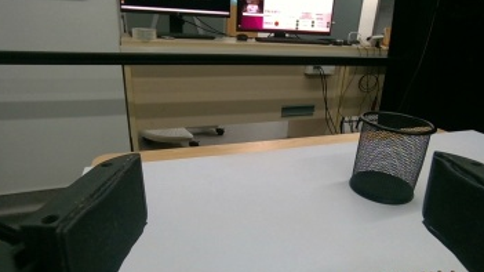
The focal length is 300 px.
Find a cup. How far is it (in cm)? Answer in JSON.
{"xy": [396, 133], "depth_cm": 34.3}
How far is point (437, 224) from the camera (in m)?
0.085
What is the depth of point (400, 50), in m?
1.488
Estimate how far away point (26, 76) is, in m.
1.198
